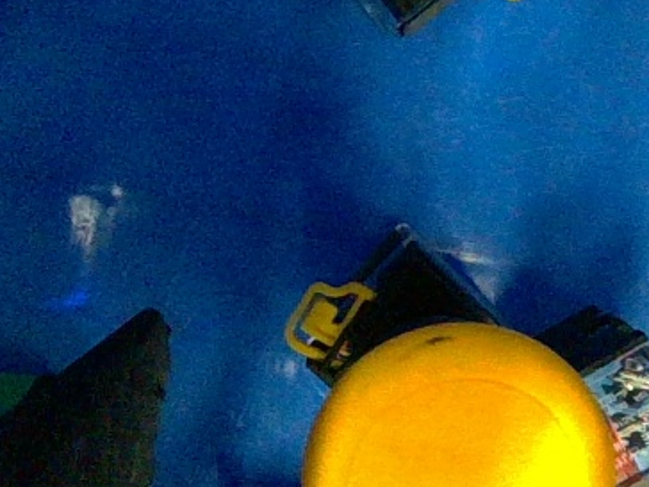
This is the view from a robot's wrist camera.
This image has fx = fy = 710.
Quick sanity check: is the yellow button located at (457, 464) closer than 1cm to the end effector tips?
no
